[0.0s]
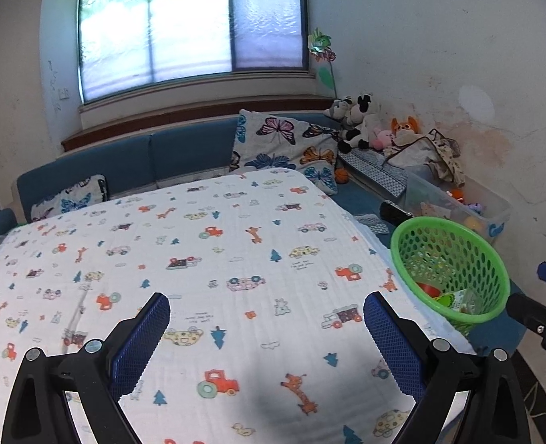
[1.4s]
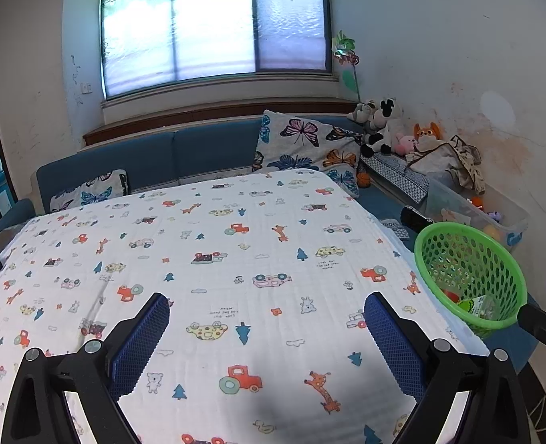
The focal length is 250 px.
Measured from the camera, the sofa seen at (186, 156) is 1.28 metres away.
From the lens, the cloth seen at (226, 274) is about 0.35 metres away.
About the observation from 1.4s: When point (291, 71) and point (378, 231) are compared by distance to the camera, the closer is point (378, 231).
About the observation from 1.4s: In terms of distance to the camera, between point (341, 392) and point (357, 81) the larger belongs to point (357, 81).
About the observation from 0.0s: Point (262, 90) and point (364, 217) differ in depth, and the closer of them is point (364, 217).
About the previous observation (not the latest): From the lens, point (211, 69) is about 1.74 metres away.
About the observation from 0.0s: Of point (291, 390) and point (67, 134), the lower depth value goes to point (291, 390).
